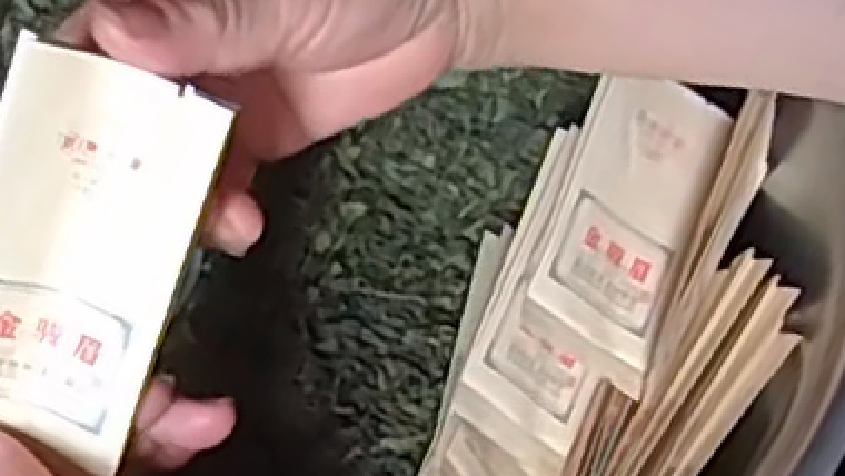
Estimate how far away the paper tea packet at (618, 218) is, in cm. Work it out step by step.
Endpoints: (687, 86), (593, 358)
True size: about 9.5 cm
Apparent size = sqrt((687 - 593)^2 + (358 - 86)^2) = 288 px
Focal length: about 1250 px
Depth = focal length * true size / apparent size = 1250 * 9.5 / 288 = 41.2 cm
